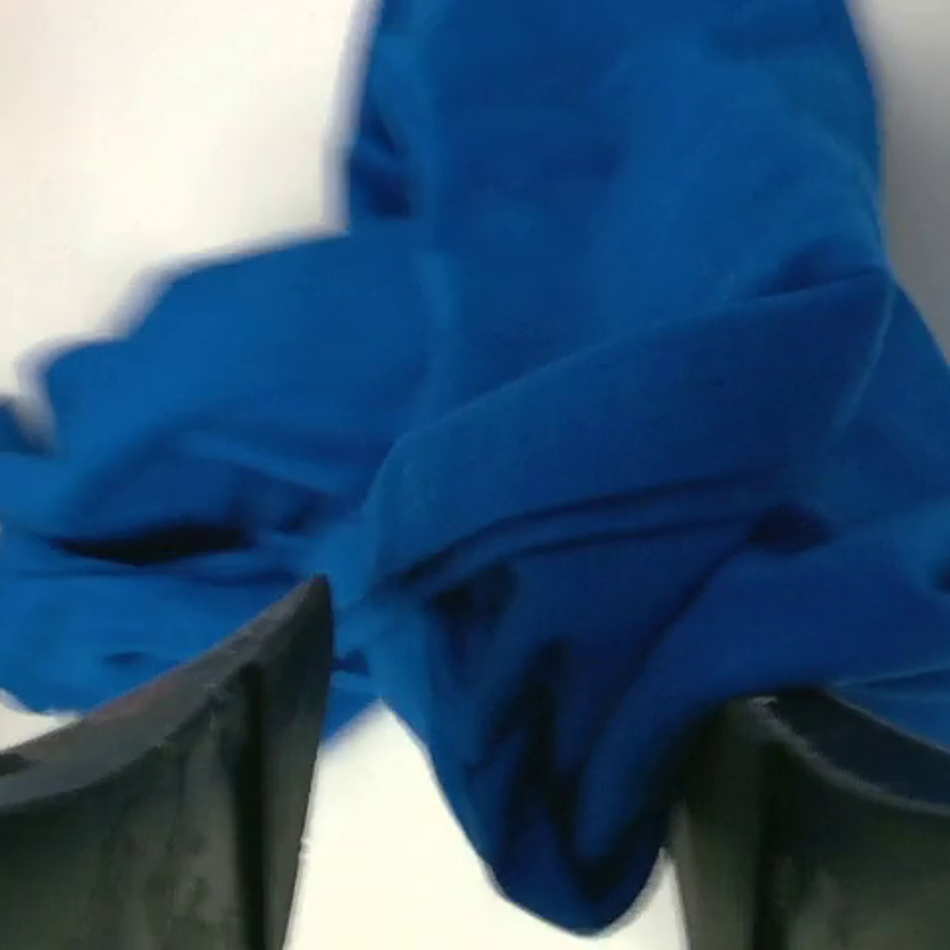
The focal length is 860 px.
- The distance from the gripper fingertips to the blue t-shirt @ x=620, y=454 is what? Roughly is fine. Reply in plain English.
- About 5 centimetres from the blue t-shirt @ x=620, y=454.
